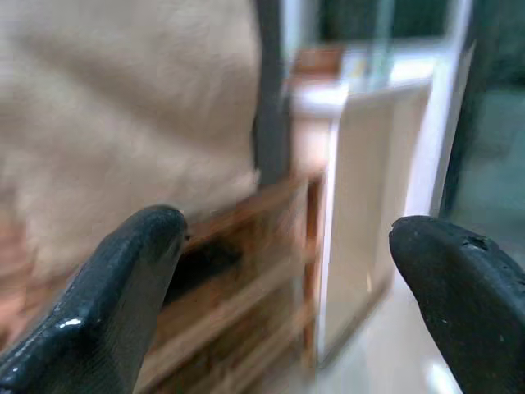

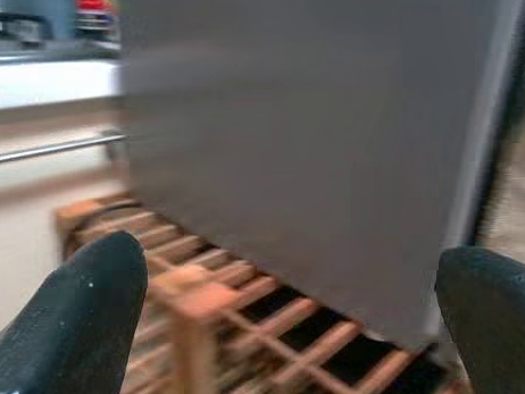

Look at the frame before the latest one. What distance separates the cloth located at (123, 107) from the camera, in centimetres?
37.6 centimetres
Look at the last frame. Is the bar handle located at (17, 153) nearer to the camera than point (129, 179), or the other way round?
the bar handle located at (17, 153)
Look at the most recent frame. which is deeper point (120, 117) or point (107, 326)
point (120, 117)
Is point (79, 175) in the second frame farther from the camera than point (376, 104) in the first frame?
no
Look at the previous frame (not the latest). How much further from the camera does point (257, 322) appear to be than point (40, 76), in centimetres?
50.0 centimetres
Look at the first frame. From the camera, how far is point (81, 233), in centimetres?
37.5 centimetres
